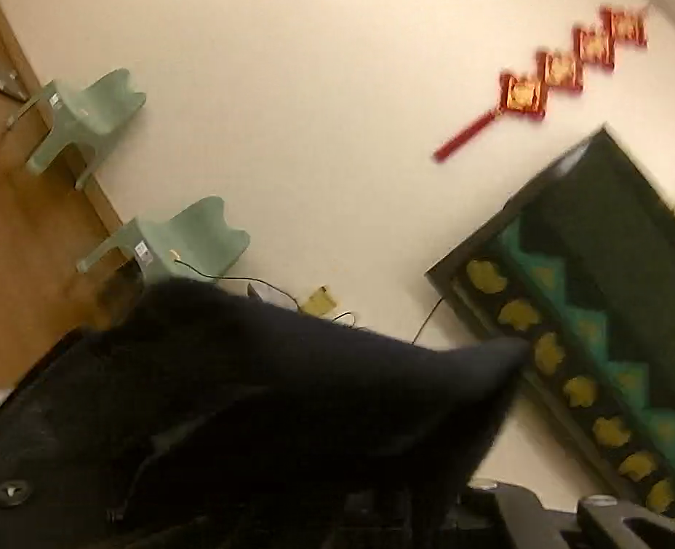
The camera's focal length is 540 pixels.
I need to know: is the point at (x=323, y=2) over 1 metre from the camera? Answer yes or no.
Yes
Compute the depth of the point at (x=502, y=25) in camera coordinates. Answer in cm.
~185.5 centimetres
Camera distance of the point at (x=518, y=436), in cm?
~170.3 centimetres
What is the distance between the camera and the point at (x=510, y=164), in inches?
~71.0 inches
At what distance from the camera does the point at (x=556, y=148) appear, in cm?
~177.9 centimetres
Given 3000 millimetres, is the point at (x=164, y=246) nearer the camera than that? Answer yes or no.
Yes
